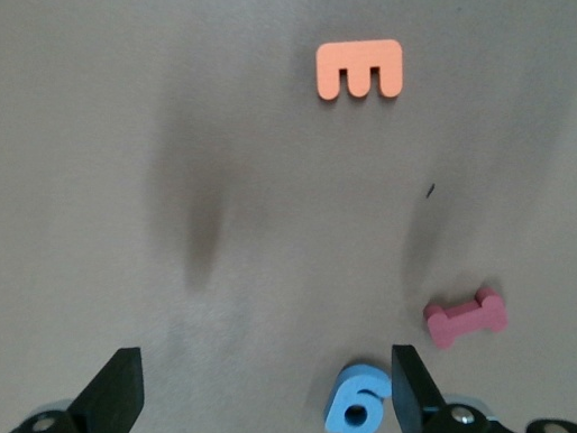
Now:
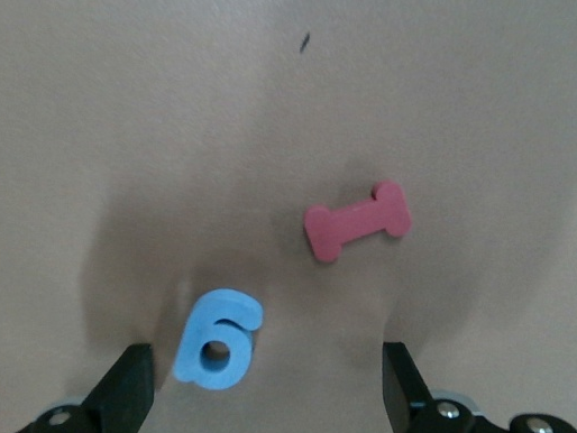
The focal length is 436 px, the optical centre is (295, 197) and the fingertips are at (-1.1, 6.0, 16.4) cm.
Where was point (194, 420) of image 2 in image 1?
out of view
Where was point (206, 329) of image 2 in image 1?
[351, 396]
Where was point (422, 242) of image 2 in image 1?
[511, 334]
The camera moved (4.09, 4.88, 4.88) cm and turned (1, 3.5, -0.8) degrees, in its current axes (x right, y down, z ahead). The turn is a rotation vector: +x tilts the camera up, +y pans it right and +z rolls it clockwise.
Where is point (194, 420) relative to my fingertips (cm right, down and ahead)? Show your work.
In image 1: out of view, so can't triangulate
Depth ≈ 15.6 cm
Right of the camera = (x - centre x) * depth / focal length = (194 - 295) * 15.6 / 436 = -3.6 cm
Down from the camera = (y - centre y) * depth / focal length = (420 - 197) * 15.6 / 436 = 8.0 cm
Offset = (right, down, depth) - fingertips = (-3.6, 8.0, 15.6) - (-1.1, 6.0, 16.4) = (-2.5, 2.0, -0.8) cm
Would closing now pinch that exact spot? no
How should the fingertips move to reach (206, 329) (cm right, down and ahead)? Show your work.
In image 1: (351, 396)
Lens distortion: small
With the camera's turn undone = (351, 396) rotated by (-1, -3.5, 0.8) degrees = (322, 405)
Parallax in x = 322 - 206 = 116 px
Pixels from centre = 322 - 295 = 27 px
Depth = (focal length * move right - pixels from centre * move ahead) / parallax = (436 * 4.09 - 27 * 4.88) / 116 = (1783.24 - 131.76) / 116 = 1651.48 / 116 = 14.2 cm
Right of the camera = (x - centre x) * depth / focal length = (206 - 295) * 14.2 / 436 = -2.9 cm
Down from the camera = (y - centre y) * depth / focal length = (329 - 197) * 14.2 / 436 = 4.3 cm
Offset = (right, down, depth) - fingertips = (-2.9, 4.3, 14.2) - (-1.1, 6.0, 16.4) = (-1.8, -1.7, -2.2) cm
Would closing now pinch that exact spot? no
